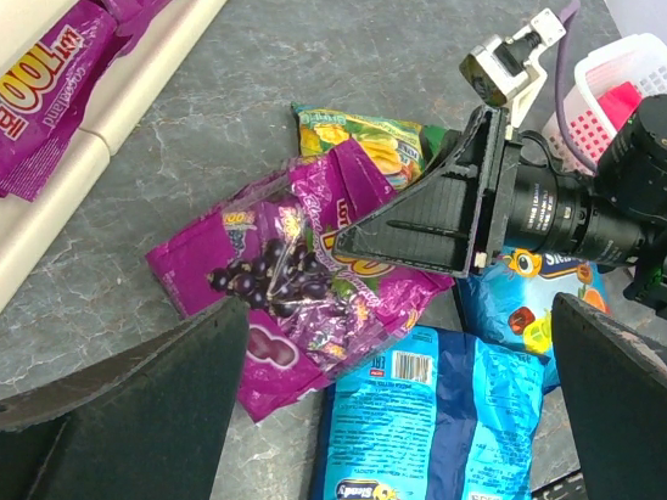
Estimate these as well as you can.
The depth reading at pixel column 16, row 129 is 32.0 cm.
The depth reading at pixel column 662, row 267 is 30.5 cm.
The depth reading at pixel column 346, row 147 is 33.6 cm.
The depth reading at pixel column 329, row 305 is 32.5 cm.
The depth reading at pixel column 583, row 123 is 55.8 cm.
